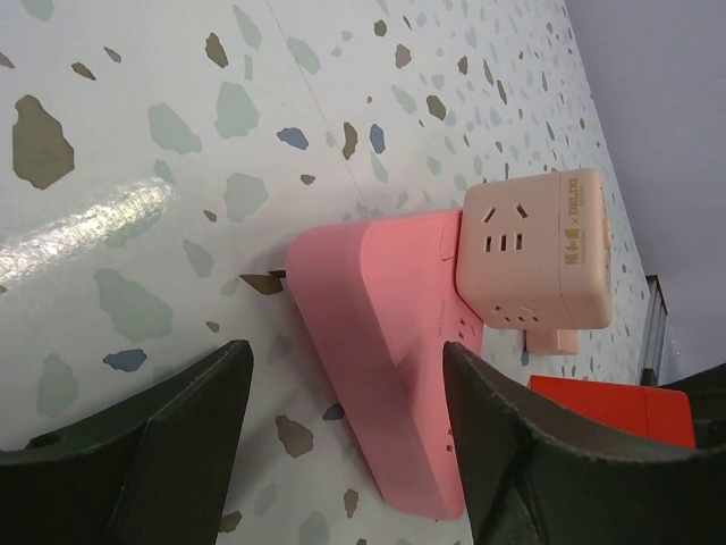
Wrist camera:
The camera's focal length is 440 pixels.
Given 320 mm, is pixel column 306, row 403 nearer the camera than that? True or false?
true
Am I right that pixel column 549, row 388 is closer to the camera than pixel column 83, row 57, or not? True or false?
false
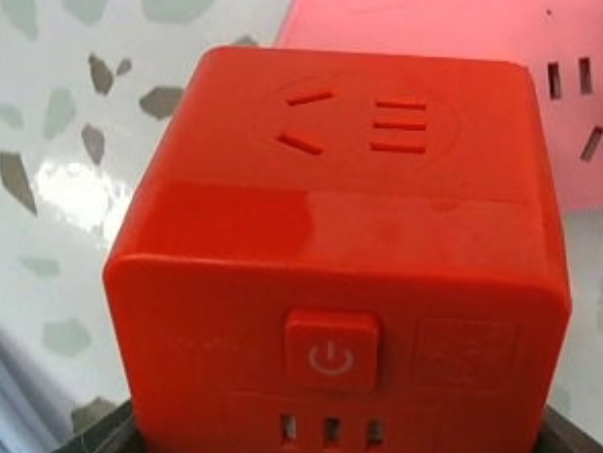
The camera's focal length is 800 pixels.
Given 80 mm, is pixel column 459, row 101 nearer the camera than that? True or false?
false
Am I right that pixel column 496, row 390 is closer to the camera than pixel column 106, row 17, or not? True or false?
true
